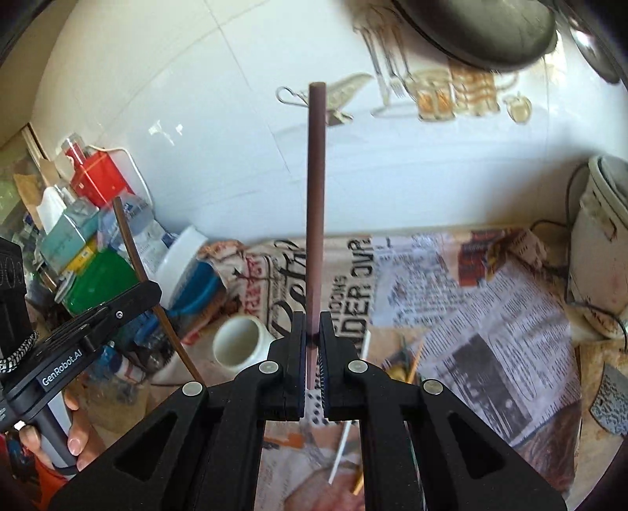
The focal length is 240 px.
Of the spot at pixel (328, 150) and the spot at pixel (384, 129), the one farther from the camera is the spot at pixel (328, 150).
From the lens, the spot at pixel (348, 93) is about 261mm away.
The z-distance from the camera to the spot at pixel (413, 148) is 296mm.
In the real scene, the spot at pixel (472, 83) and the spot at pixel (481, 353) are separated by 362mm, point to point.
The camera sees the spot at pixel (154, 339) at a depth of 419mm.
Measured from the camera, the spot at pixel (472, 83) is 193mm away.
